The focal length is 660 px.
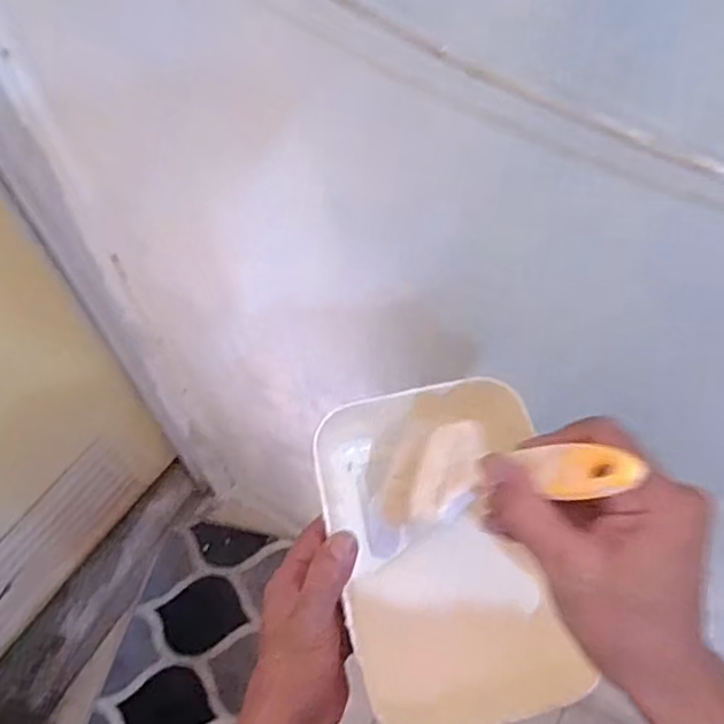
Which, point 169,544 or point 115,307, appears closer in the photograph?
point 115,307

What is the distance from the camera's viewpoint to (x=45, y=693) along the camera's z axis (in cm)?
122.9

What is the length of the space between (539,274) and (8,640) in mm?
1151

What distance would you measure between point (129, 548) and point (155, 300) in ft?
2.029

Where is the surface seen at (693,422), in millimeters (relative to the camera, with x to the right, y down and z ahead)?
(246, 45, 492)

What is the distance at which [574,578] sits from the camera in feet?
0.950

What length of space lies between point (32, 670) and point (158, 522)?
0.332 meters

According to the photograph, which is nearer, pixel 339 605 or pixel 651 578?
pixel 651 578

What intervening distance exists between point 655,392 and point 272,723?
341 mm

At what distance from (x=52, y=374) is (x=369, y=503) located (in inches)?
30.08

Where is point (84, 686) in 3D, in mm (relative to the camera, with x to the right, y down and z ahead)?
(-525, 615, 1257)

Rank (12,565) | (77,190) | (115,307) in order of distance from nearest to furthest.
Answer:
(77,190), (115,307), (12,565)

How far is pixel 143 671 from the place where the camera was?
1277 millimetres

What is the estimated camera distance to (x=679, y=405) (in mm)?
485

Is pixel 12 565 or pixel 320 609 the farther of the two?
pixel 12 565

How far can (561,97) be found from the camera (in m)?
0.347

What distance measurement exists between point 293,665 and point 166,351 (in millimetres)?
769

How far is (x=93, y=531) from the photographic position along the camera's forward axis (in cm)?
125.5

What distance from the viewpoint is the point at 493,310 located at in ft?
1.785

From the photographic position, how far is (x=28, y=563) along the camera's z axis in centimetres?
113.7

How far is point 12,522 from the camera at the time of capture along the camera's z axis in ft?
3.515

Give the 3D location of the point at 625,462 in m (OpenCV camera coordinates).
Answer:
(0.106, 0.040, 0.266)

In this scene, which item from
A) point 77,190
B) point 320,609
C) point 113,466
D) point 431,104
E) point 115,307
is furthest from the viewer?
point 113,466
